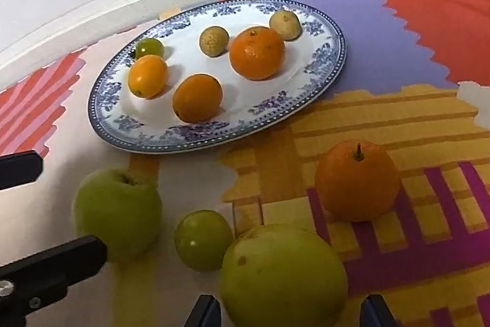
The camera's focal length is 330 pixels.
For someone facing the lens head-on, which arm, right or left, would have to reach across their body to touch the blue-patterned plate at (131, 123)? left
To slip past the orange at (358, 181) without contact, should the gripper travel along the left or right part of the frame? left
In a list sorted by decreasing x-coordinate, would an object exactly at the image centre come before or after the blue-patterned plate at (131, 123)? before
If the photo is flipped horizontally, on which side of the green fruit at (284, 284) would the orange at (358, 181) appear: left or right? left
